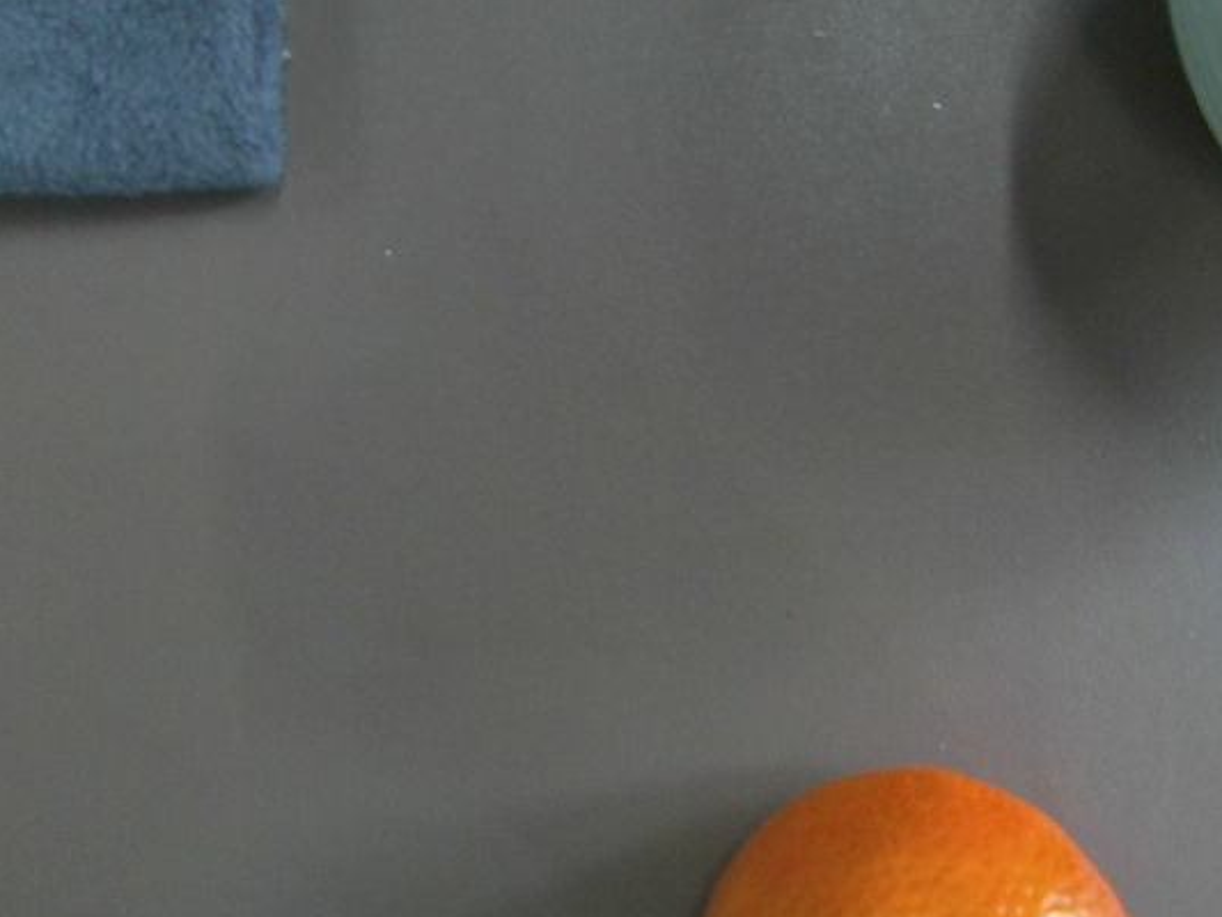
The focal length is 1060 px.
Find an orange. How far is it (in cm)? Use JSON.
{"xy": [893, 870], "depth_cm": 14.4}
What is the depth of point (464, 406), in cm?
19.0
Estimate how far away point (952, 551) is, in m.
0.192
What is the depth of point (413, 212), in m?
0.192
